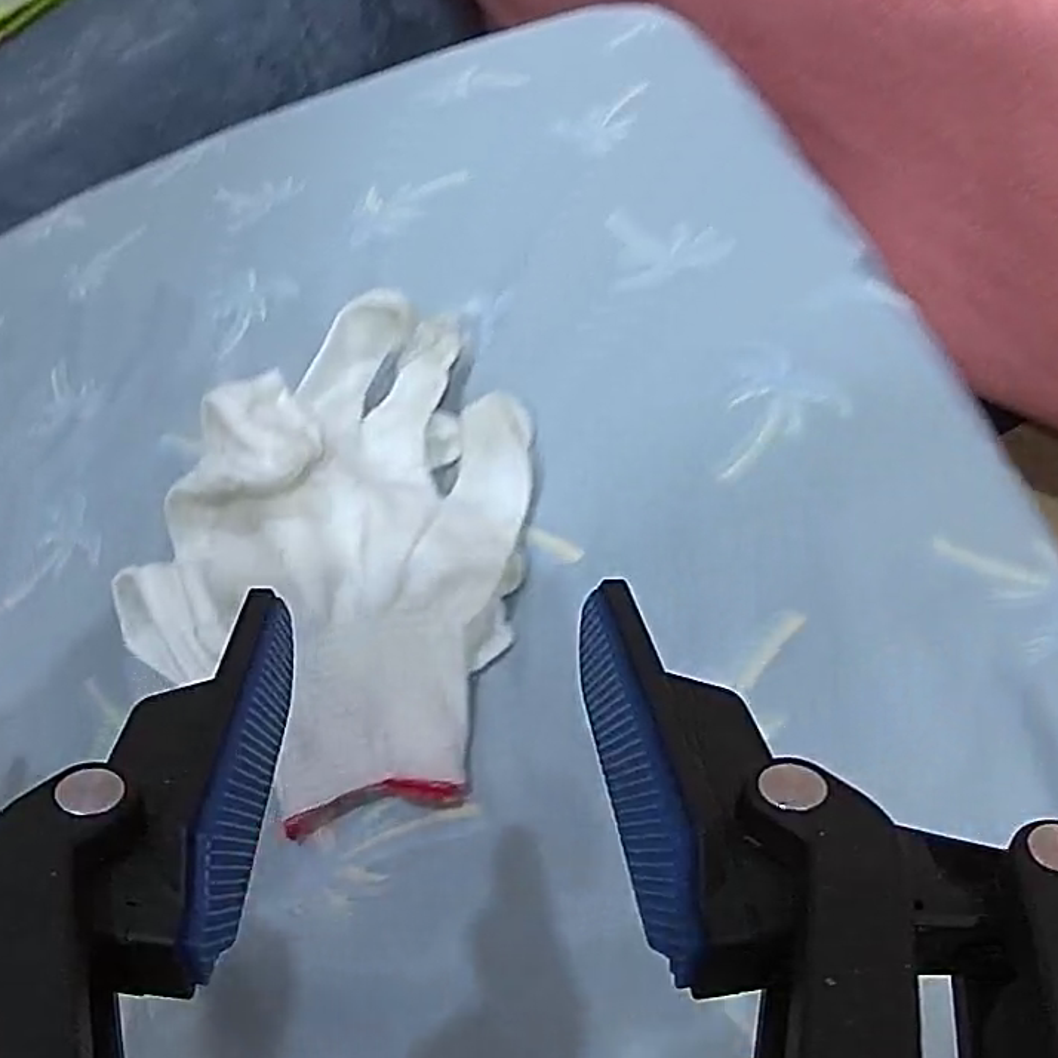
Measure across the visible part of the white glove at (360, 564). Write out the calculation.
Actual span ≈ 10.6 cm
Edges: (210, 392), (467, 687)
Apparent span = sqrt((467 - 210)^2 + (687 - 392)^2) = 391 px
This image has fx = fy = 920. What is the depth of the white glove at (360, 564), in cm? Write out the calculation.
Depth = focal length * actual span / apparent span = 920 * 10.6 / 391 = 24.9 cm
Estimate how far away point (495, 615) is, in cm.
23.5
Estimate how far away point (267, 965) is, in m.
0.193
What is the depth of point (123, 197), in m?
0.487
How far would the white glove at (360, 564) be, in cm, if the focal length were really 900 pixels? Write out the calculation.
Depth = focal length * actual span / apparent span = 900 * 10.6 / 391 = 24.4 cm
